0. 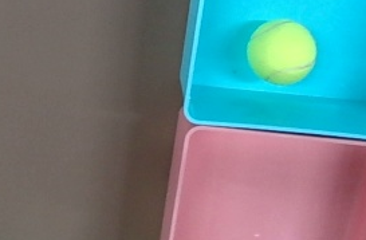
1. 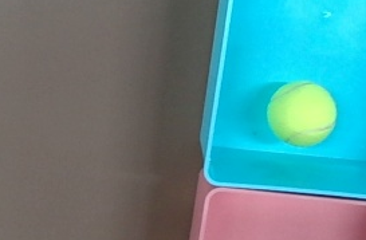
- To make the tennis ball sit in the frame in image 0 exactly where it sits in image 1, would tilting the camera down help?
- No
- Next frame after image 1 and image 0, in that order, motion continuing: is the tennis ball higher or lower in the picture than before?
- Higher
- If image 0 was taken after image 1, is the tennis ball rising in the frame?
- Yes
